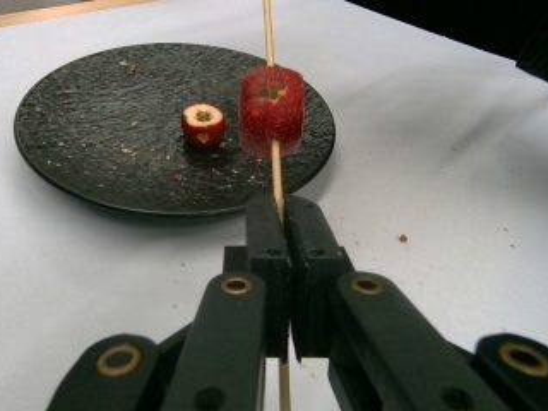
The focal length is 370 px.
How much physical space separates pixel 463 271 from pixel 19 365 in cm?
22.1

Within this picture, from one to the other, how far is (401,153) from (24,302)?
0.858 feet

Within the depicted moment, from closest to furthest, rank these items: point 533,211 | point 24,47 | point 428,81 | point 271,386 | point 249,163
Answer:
point 271,386, point 249,163, point 533,211, point 24,47, point 428,81

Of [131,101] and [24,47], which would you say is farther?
[24,47]

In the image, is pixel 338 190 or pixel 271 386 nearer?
pixel 271 386

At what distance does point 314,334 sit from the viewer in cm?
8.0

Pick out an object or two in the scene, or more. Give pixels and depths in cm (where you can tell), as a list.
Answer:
- thin wooden skewer (269,26)
- black plate (93,161): 21.0 cm

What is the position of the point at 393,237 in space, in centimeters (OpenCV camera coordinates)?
(6.9, 1.9, 22.6)

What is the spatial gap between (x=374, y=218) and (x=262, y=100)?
4.96 inches

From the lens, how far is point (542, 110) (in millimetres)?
377

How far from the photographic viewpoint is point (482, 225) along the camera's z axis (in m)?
0.246

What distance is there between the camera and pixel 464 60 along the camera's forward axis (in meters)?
0.446

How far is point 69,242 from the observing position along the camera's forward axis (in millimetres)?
184

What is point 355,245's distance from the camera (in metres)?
0.216

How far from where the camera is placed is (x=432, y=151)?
0.979 ft

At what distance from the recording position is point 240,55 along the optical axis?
323 millimetres

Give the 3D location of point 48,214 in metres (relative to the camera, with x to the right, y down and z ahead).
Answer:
(-0.124, 0.005, 0.194)

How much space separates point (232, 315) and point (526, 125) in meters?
0.379
